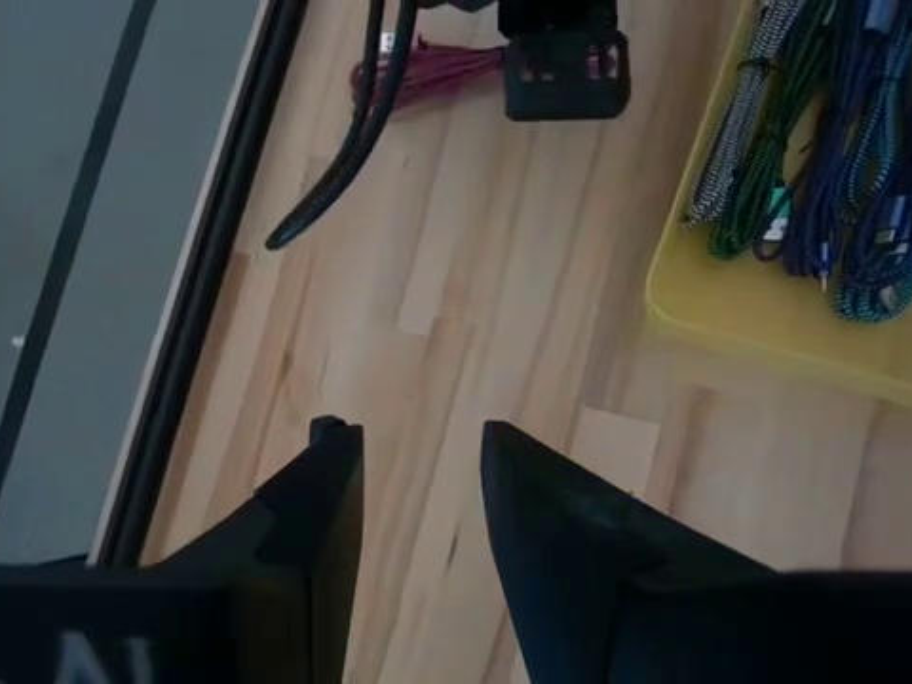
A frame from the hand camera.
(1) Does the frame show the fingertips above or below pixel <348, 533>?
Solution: Above
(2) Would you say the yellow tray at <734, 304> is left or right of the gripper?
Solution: Right
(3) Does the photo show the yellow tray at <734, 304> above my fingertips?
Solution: Yes
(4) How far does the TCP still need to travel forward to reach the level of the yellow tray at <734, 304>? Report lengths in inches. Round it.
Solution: 9 inches
